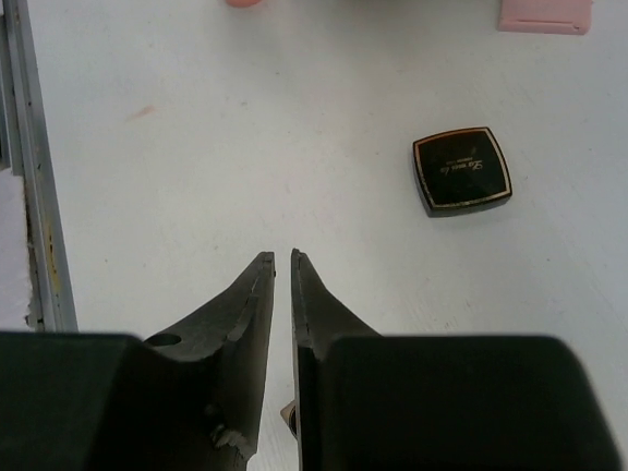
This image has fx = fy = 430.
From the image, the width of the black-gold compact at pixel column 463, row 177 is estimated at 6.8 centimeters.
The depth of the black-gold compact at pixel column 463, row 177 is 32.7 centimeters.
